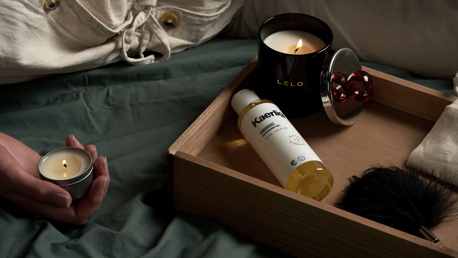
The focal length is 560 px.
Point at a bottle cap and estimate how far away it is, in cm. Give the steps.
Location: (243, 99)
Edges: (232, 108), (254, 92)
Size in the image = √((254 - 232)² + (108 - 92)²) = 27 px
Actual size ≈ 2.8 cm
Depth = focal length · actual size / size in the image = 560 · 2.8 / 27 = 58.1 cm
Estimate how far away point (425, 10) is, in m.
0.691
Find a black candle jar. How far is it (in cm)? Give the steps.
Location: (291, 67)
Edges: (291, 116), (293, 13)
Size in the image = √((293 - 291)² + (116 - 13)²) = 103 px
Actual size ≈ 10.9 cm
Depth = focal length · actual size / size in the image = 560 · 10.9 / 103 = 59.3 cm
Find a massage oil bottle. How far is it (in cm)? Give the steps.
Location: (281, 146)
Edges: (235, 93), (324, 196)
Size in the image = √((324 - 235)² + (196 - 93)²) = 136 px
Actual size ≈ 13.1 cm
Depth = focal length · actual size / size in the image = 560 · 13.1 / 136 = 53.9 cm
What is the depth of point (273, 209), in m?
0.503
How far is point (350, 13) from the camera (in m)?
0.722
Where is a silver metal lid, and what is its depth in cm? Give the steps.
Location: (329, 101)
Edges: (337, 49), (341, 125)
Size in the image = √((341 - 337)² + (125 - 49)²) = 76 px
Actual size ≈ 7.9 cm
Depth = focal length · actual size / size in the image = 560 · 7.9 / 76 = 58.2 cm
